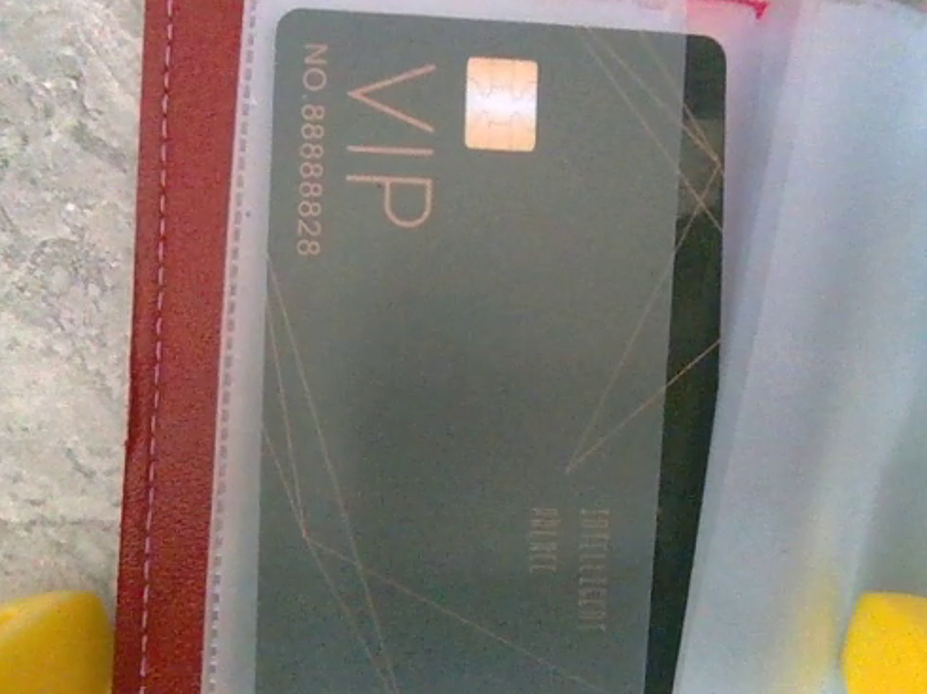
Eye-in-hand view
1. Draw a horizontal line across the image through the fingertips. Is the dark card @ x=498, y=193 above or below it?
above
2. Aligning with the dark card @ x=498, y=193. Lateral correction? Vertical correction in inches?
0.1 to the right and 2.0 up
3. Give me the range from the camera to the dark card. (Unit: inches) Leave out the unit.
3.5
